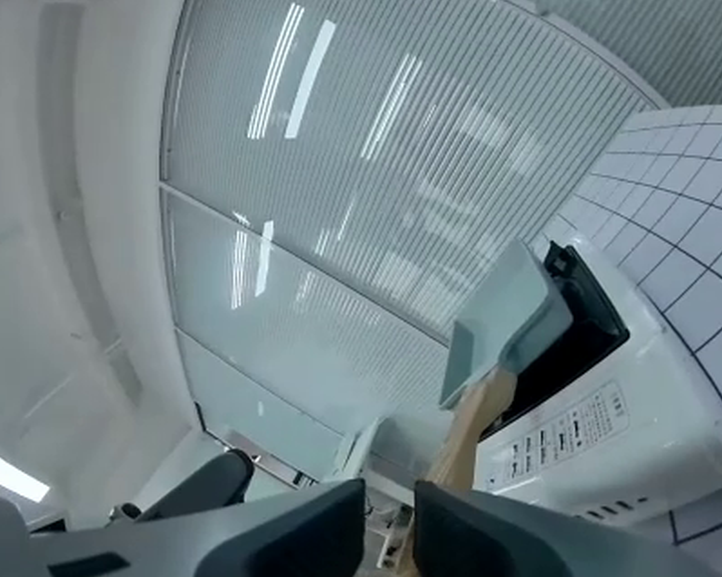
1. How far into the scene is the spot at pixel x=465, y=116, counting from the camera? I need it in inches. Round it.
27
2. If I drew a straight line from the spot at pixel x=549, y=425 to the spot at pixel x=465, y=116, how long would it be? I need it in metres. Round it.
0.79
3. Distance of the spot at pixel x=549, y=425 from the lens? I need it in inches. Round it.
6
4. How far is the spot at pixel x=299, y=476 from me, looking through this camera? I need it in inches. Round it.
113
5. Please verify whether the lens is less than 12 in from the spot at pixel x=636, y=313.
Yes
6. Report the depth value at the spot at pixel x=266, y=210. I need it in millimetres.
1111
